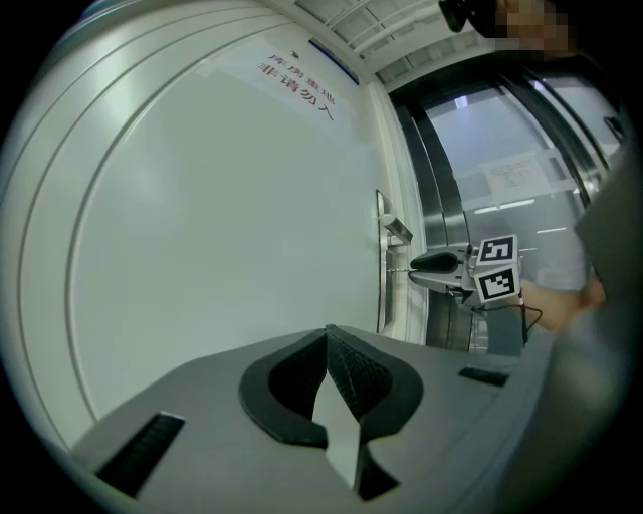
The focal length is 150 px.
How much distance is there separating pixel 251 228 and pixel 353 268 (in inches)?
6.84

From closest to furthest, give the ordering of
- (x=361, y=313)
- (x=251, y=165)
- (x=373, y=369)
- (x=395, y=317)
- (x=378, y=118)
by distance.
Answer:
(x=373, y=369) < (x=251, y=165) < (x=361, y=313) < (x=395, y=317) < (x=378, y=118)

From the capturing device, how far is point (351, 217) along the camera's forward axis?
10.52 inches

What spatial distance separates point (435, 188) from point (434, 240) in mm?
280

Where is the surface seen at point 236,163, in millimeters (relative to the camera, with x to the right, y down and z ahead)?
(-94, -100, 137)

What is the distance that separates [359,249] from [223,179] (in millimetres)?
231

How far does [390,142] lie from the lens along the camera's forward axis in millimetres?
451

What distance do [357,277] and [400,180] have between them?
14.39 inches

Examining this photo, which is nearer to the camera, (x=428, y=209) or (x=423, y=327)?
(x=423, y=327)

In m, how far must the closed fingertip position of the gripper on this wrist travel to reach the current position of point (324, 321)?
0.098

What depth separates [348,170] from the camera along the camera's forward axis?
0.281 meters

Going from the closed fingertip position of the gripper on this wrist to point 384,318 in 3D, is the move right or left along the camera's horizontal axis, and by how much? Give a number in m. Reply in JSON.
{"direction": "right", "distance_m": 0.127}

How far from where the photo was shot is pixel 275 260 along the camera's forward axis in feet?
0.531

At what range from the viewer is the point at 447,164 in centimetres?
62.6

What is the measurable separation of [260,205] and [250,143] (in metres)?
0.083

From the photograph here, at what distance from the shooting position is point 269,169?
0.165 meters

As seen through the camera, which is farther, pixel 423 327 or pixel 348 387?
pixel 423 327

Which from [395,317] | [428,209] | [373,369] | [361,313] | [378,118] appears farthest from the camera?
[428,209]

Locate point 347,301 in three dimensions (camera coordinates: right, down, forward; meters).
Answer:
(0.039, 0.077, 0.236)

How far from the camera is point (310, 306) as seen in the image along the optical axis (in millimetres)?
187

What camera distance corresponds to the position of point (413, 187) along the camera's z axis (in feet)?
1.444

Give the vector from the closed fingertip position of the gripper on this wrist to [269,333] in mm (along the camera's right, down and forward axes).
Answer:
(-65, 32, 36)

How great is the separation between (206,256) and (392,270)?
355mm

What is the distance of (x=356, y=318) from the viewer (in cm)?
24.8

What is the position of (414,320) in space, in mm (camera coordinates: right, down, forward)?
(241, 176, 346)

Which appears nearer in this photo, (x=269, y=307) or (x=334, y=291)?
(x=269, y=307)

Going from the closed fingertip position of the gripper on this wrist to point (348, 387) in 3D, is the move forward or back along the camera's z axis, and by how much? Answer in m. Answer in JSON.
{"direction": "back", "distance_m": 0.032}
